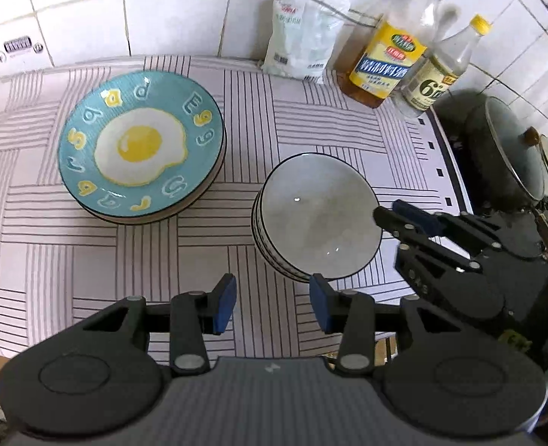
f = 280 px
1. Tell me the distance from the viewpoint to the surface at (x=109, y=312). Use cm.
7.9 cm
2. Depth estimate for the surface at (x=87, y=266), please. Use cm.
24.6 cm
3. In this photo, does the surface at (x=480, y=390) lie less than 9 cm from the point the shot was taken from?
Yep
4. Which one is closer to the lens, the surface at (x=502, y=165) or the surface at (x=39, y=215), in this image?
The surface at (x=39, y=215)
5. Depth reading at the surface at (x=361, y=99), in cm?
42.3 cm
